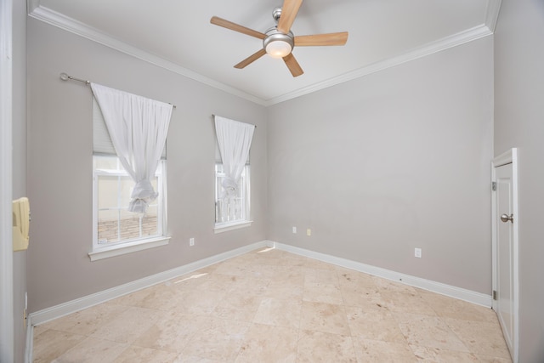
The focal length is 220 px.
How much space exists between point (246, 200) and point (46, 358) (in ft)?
9.60

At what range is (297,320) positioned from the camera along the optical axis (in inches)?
81.5

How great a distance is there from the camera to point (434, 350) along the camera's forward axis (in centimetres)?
171

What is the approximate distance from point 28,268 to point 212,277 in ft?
5.84

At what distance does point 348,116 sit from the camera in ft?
10.9

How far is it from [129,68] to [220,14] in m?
1.30

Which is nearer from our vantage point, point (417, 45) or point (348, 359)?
point (348, 359)

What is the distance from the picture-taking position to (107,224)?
251 cm

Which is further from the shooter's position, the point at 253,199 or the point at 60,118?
the point at 253,199

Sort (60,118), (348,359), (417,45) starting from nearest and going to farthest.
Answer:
(348,359)
(60,118)
(417,45)

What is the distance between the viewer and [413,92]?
2756mm

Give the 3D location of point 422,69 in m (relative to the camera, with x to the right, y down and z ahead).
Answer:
(1.85, -1.38, 2.69)

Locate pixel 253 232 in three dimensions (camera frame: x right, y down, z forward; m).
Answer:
(-0.34, 0.96, 4.13)

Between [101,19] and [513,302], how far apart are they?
4.30m

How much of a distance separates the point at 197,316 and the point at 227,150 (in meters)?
2.35

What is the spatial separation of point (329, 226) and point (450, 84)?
2.38 meters

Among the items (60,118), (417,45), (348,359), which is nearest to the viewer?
(348,359)

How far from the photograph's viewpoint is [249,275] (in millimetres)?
3029

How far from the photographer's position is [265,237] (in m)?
4.36

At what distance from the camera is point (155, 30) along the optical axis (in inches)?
92.4

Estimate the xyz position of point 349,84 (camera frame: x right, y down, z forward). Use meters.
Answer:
(1.18, -1.47, 3.32)

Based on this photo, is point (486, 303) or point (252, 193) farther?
point (252, 193)

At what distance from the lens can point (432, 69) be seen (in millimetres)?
2627
